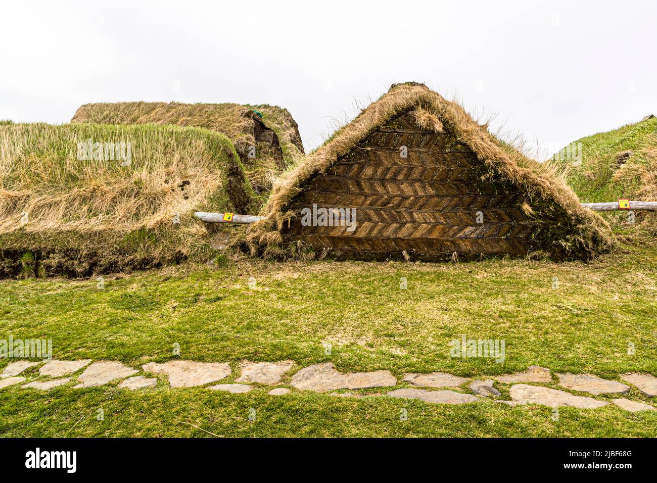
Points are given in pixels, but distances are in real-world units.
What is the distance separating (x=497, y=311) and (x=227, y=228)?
5.34m

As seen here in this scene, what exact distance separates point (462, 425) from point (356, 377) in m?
0.99

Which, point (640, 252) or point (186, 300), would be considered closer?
point (186, 300)

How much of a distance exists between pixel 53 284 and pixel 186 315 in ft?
10.5

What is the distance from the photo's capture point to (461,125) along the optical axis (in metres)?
6.48

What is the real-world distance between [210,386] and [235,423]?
65 cm

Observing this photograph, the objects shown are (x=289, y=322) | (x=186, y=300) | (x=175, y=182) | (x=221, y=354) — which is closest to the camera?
(x=221, y=354)

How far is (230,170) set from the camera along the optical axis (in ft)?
29.9

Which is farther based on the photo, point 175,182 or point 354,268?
point 175,182

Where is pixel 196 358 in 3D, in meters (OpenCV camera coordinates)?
(-1.23, 1.09, 3.48)

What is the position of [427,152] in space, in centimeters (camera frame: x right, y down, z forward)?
(172, -154, 647)

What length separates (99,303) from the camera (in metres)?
5.17

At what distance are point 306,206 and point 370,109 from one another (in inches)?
91.7

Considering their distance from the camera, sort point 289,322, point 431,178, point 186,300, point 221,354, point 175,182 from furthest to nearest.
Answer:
1. point 175,182
2. point 431,178
3. point 186,300
4. point 289,322
5. point 221,354

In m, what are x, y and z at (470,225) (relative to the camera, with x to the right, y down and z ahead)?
(2.42, -0.28, 6.36)

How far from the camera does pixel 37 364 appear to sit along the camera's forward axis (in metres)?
3.53

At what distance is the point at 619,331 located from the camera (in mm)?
3787

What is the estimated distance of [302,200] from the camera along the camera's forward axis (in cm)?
666

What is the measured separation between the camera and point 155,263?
6895 millimetres

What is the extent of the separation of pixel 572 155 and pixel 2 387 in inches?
615

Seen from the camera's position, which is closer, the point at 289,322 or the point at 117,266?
the point at 289,322

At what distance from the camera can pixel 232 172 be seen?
30.1 feet

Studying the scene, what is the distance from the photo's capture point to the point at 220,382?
299cm
